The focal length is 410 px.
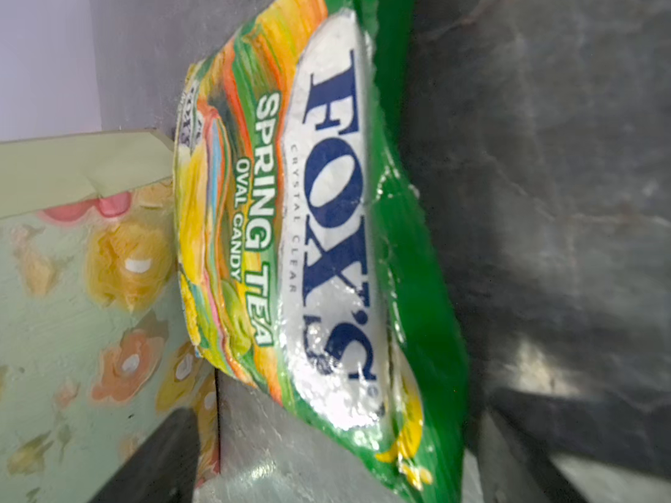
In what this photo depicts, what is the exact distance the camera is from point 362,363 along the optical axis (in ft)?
0.337

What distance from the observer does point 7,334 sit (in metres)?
0.173

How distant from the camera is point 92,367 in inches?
7.72

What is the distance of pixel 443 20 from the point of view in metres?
0.090

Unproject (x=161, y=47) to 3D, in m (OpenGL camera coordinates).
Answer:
(-0.122, 0.135, -0.276)

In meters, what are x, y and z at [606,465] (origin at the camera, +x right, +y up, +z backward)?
(0.050, -0.037, -0.082)

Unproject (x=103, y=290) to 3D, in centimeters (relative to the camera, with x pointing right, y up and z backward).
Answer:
(-10.7, -1.6, -19.3)

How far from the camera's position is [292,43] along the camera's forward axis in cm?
11.5

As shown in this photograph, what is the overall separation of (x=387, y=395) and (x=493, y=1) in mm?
84

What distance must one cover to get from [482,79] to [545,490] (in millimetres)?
72

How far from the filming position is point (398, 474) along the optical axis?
0.109 m

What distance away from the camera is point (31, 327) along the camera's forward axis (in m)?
0.178

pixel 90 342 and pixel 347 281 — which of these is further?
pixel 90 342

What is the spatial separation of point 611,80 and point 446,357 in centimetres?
5.9

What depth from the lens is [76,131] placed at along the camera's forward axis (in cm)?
59.2

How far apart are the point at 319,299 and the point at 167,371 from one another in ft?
0.519

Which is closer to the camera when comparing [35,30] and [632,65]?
[632,65]

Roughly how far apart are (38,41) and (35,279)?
0.533 m

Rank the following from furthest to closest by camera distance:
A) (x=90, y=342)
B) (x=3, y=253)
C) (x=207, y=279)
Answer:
(x=90, y=342), (x=3, y=253), (x=207, y=279)

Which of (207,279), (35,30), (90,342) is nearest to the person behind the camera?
(207,279)

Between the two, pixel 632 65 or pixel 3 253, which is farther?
pixel 3 253

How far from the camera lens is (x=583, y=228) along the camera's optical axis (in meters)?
0.076

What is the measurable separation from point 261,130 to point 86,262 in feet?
0.386
